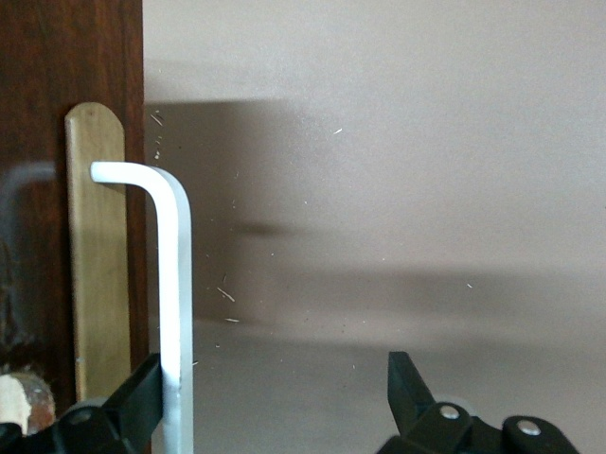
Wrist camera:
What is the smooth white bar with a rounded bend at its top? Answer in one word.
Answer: Handle
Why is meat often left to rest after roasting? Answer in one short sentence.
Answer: Resting helps the meat keep more of its juices when it is cut.
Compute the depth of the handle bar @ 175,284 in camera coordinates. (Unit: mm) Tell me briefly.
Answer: The camera is 127 mm from the handle bar @ 175,284.
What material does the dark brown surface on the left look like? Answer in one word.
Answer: Wood
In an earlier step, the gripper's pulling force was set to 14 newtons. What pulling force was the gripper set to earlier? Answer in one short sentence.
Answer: The pulling force was set to 14 newtons.
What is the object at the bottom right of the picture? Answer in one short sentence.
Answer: It is a black gripper finger with silver screws.
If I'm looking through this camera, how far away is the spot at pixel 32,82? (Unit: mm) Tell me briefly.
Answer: It's roughly 127 mm from the lens.
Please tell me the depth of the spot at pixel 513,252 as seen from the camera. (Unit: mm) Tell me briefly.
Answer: About 253 mm from the camera.
